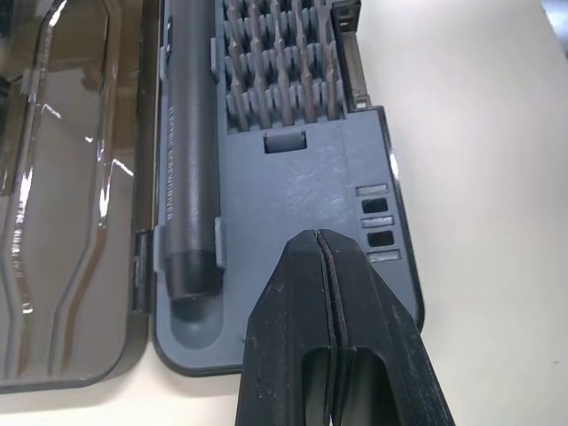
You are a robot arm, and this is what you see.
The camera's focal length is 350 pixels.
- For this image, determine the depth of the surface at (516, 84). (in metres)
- 0.140 metres
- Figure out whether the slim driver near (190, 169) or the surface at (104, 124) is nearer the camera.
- the slim driver near (190, 169)
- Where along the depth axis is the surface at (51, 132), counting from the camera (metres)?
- 0.144 metres
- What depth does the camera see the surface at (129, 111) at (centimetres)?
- 14.4 centimetres
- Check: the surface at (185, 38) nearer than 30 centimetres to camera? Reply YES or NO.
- YES
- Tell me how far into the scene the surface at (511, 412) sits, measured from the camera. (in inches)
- 4.2 inches
